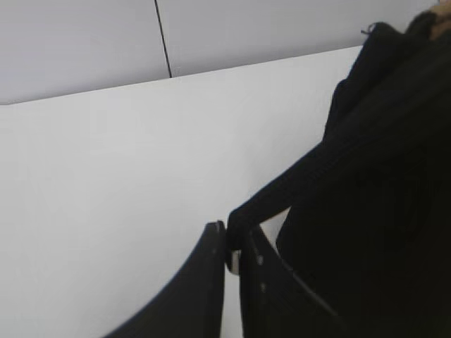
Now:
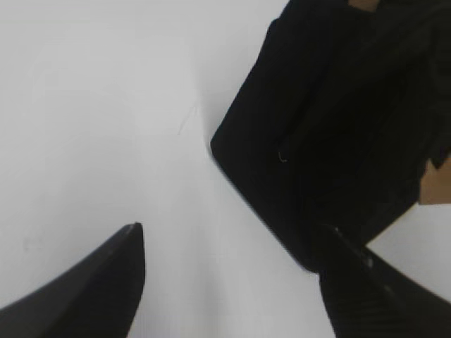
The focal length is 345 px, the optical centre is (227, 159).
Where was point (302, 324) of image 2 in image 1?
out of view
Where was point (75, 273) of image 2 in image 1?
on the gripper
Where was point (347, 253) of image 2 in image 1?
on the gripper
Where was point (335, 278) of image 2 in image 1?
on the gripper
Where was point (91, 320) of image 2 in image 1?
on the gripper
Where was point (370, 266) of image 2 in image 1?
on the gripper
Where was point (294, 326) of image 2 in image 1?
out of view
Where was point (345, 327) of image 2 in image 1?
on the gripper
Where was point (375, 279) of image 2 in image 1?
on the gripper
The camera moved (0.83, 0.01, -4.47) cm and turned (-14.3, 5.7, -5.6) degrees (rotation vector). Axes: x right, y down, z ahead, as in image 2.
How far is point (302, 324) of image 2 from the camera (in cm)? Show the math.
In image 1: out of view, so can't triangulate
Depth by eye ≈ 22.6 cm
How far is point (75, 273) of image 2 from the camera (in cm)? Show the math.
In image 1: it moves with the camera, so can't triangulate
Depth by eye ≈ 8.3 cm
